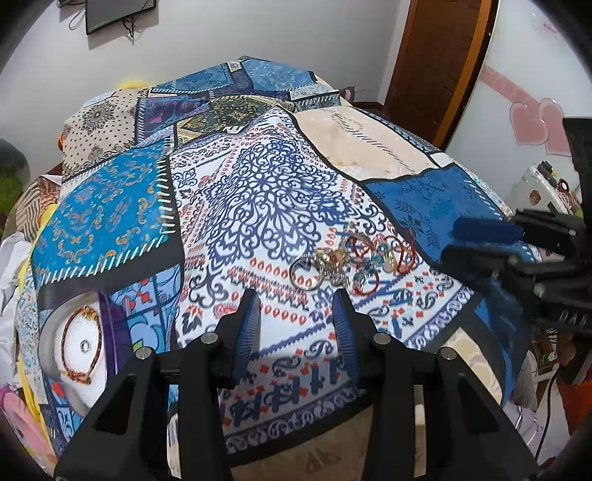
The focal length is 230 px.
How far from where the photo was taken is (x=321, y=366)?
0.10 meters

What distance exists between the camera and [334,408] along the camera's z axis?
0.08 meters

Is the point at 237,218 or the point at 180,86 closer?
the point at 237,218

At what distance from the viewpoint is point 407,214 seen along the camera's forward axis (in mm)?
171

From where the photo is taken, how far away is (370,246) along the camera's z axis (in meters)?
0.15

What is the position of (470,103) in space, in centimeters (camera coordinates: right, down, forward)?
(87.4, -68.0, 73.9)

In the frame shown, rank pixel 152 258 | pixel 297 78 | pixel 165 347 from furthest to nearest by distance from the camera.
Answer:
pixel 297 78, pixel 152 258, pixel 165 347

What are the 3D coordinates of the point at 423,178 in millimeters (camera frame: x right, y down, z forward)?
(147, -70, 228)

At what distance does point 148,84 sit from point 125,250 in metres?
1.33

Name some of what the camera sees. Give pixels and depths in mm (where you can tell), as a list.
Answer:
- wooden door (440, 63)
- patterned bedspread (258, 208): 155 mm
- purple jewelry box (79, 345)

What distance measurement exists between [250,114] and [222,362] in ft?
1.40

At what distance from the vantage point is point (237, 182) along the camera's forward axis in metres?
0.17

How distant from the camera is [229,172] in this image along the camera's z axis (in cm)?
20.7

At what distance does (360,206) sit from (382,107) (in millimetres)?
2322

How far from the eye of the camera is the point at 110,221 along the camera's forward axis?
0.19m

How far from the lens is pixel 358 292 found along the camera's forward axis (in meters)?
0.13

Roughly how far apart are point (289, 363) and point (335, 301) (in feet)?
0.13
